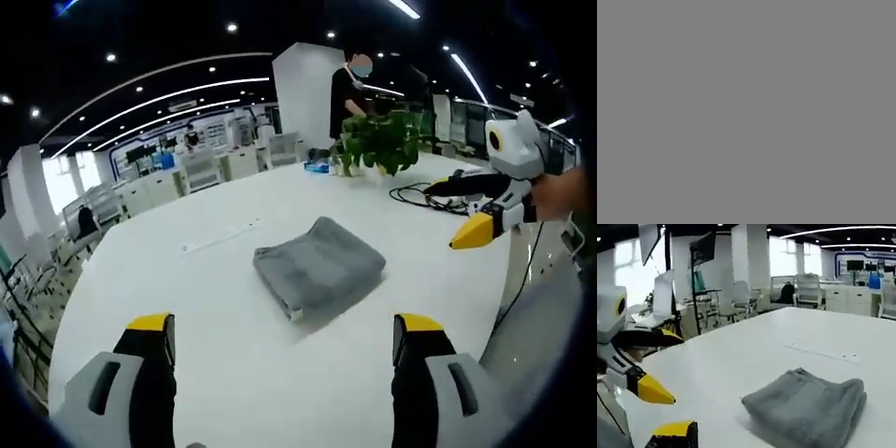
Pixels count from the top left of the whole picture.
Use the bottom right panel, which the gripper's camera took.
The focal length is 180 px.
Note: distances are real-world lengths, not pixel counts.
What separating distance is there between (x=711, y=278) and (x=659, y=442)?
17.412 ft

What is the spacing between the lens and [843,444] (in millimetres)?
212

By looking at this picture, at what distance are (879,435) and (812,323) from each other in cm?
72.3

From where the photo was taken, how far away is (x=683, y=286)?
4698 millimetres

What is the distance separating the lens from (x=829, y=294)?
9.208 ft

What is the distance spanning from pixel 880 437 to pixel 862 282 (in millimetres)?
6701

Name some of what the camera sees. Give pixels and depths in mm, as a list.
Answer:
- towel (806, 412): 262 mm

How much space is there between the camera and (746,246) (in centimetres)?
445.0

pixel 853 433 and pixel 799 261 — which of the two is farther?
pixel 799 261

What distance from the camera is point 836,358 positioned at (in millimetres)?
486

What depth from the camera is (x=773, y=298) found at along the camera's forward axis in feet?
10.999

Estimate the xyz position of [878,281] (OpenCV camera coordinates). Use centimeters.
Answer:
(258.6, -119.1, 269.7)

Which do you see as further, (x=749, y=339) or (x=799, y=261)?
(x=799, y=261)

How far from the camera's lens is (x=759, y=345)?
685 millimetres

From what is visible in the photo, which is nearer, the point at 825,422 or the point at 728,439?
the point at 825,422

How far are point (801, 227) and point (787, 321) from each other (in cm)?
578.0

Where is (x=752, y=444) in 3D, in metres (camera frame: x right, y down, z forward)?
(0.000, 0.184, 0.259)

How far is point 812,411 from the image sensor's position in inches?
10.23
